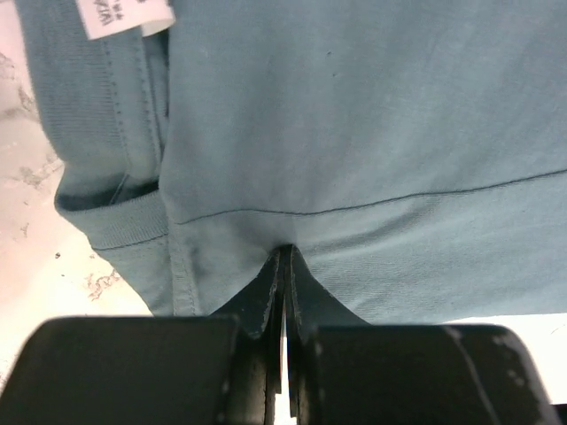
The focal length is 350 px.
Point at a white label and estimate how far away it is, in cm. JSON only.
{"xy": [104, 17], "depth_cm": 8.4}
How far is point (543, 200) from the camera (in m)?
0.128
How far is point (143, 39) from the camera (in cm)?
9.5
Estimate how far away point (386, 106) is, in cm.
11.0
